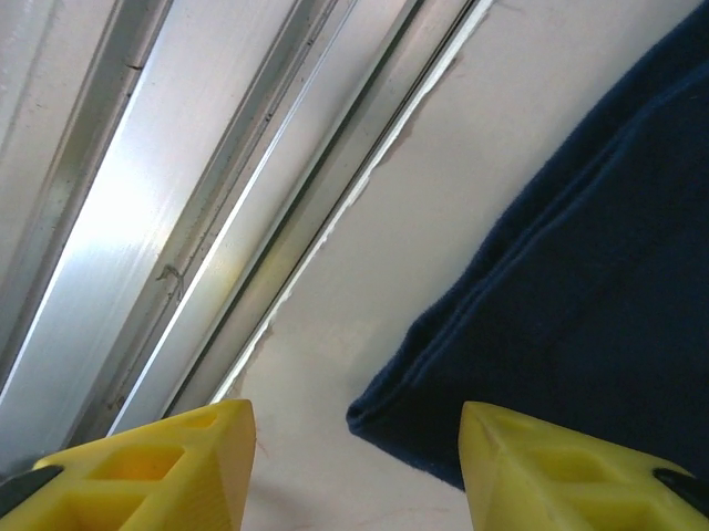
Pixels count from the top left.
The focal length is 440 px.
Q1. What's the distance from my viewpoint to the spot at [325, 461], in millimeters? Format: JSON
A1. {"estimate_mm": 127}

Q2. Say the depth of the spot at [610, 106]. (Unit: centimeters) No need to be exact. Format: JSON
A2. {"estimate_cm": 9}

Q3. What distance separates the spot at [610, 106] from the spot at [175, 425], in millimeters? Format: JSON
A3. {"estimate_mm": 107}

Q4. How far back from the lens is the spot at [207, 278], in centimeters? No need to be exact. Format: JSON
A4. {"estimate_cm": 10}

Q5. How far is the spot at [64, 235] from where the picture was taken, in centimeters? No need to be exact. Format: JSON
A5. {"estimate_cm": 10}

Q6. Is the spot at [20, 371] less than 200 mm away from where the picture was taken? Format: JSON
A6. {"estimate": true}

